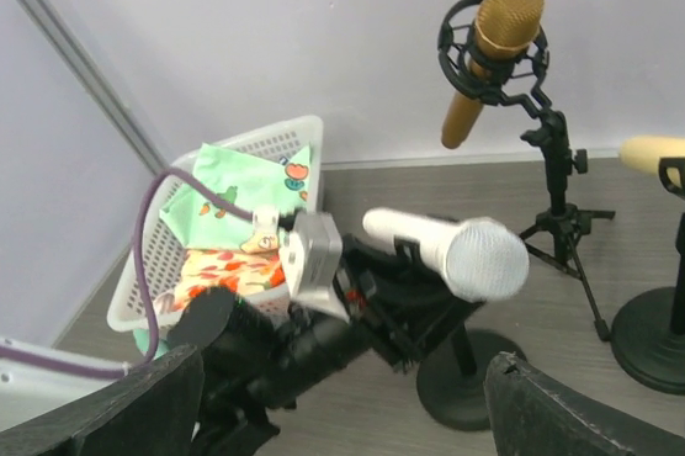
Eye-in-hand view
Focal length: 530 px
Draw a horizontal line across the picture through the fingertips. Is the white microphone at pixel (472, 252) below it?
no
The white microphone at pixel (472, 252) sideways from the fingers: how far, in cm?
right by 7.8
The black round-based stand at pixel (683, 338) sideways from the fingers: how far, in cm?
right by 29.5
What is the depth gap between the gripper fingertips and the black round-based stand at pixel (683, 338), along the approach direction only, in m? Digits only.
0.189
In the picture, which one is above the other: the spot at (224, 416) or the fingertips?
the fingertips
